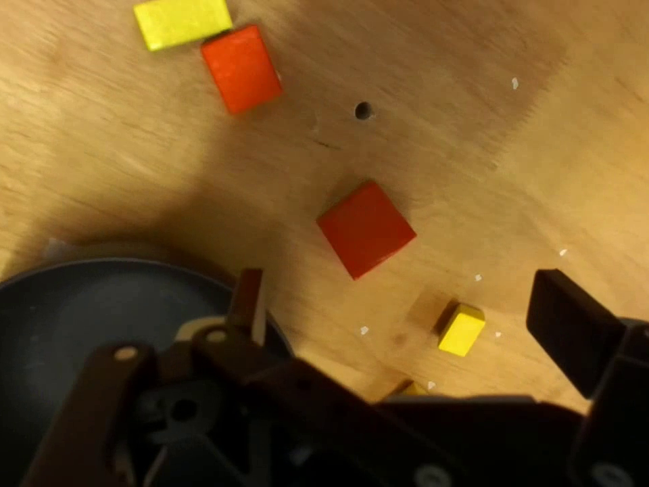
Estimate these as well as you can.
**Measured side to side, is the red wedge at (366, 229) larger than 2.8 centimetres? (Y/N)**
Y.

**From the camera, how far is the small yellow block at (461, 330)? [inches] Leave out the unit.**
12.3

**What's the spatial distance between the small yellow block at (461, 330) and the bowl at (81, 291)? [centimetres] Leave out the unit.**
22.4

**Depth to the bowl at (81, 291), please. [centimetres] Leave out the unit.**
26.8

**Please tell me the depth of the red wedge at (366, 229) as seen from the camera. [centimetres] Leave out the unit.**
26.4

